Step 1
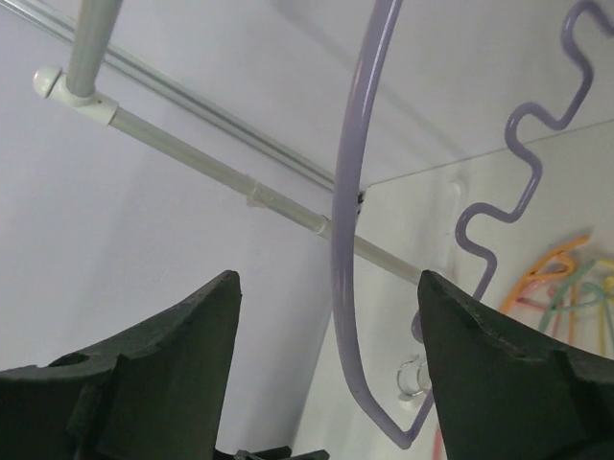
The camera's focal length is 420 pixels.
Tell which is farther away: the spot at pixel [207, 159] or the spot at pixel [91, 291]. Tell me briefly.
It would be the spot at pixel [91, 291].
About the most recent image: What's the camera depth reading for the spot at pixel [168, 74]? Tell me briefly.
Around 77.5 centimetres.
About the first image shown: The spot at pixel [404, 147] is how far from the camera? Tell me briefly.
Estimated at 74.1 centimetres.
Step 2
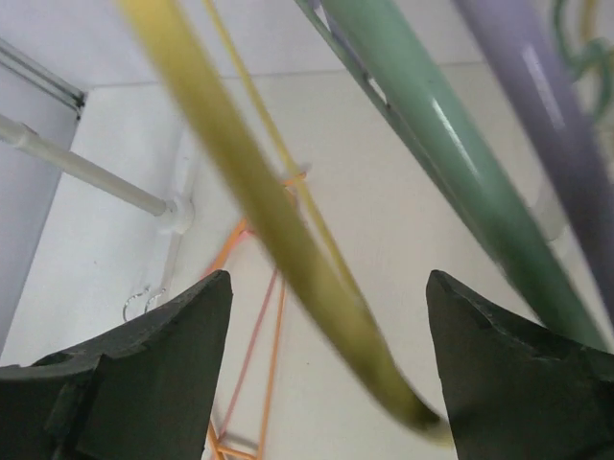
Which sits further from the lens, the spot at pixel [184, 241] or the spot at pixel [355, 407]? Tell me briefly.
The spot at pixel [184, 241].
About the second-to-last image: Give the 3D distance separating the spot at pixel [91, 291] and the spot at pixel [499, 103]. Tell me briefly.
I get 70.8 centimetres.
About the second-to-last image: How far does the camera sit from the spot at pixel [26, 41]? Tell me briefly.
69.6 centimetres or so.
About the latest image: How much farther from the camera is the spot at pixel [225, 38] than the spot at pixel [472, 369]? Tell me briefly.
Approximately 48.6 centimetres.
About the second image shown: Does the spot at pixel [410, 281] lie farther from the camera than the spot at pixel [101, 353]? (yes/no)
yes
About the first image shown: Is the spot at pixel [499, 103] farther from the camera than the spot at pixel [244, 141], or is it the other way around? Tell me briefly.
Probably the spot at pixel [244, 141].
